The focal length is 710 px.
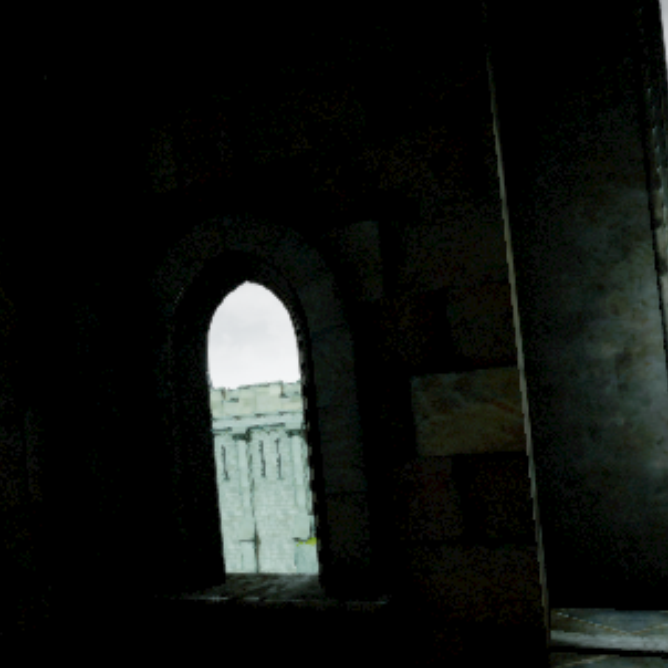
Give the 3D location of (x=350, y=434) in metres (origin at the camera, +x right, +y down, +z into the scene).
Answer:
(0.07, 0.54, 3.73)

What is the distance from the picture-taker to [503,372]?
3.60m

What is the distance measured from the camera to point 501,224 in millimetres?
3664

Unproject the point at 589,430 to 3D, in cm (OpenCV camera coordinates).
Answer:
(152, 62, 465)

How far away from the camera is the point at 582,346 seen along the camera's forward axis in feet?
15.4

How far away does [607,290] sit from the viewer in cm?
469

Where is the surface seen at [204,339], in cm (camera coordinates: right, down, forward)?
(-80, 5, 421)

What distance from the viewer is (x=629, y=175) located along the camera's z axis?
15.5 feet

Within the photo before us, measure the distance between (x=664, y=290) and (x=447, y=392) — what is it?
5.65 ft

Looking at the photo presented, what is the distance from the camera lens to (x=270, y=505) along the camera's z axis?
38.4 m

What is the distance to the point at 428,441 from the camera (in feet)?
12.0

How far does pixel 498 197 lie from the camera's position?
3.68m

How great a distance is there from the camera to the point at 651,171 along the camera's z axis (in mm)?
4675
